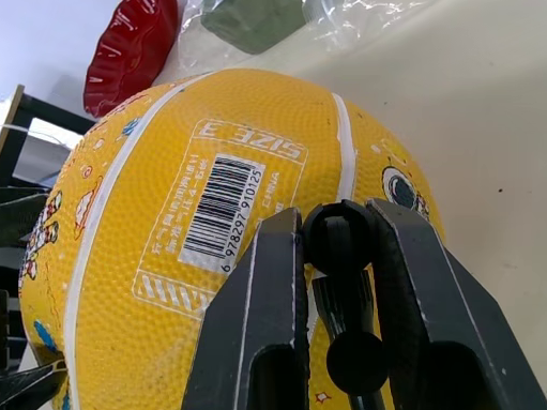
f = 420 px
> How far does the camera sit from the surface at (147, 388)?
10.7 cm
> How far does the camera sit from the surface at (69, 340)?
11.8 cm
> How far does the camera sit from the surface at (496, 20)?
23.6 cm
